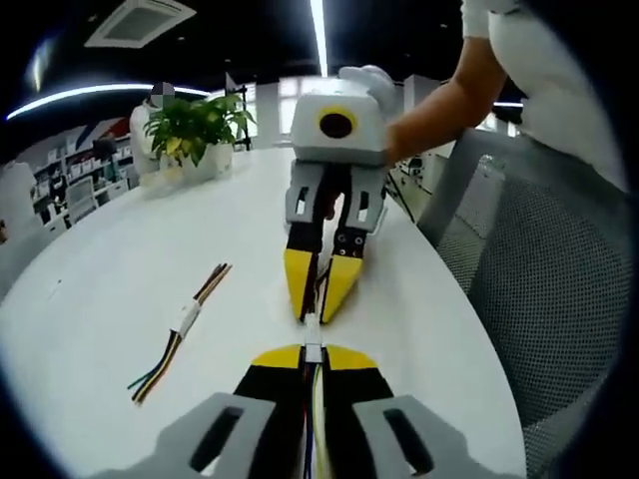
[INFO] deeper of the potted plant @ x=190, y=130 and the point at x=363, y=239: The potted plant @ x=190, y=130
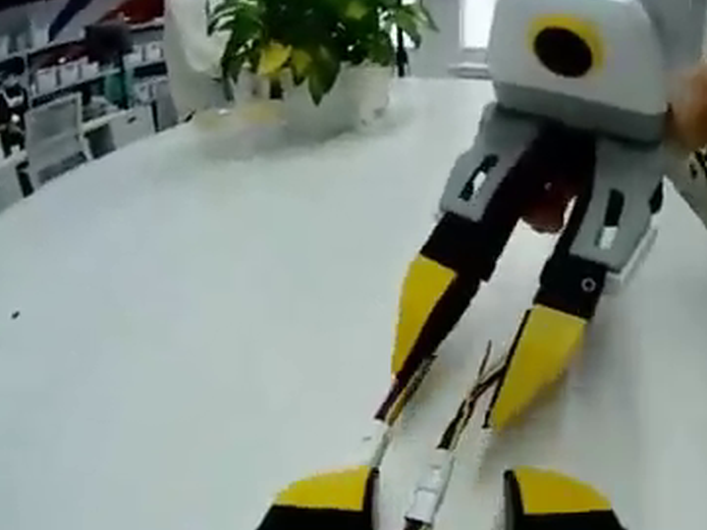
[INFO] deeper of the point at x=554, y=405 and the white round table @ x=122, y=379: The white round table @ x=122, y=379
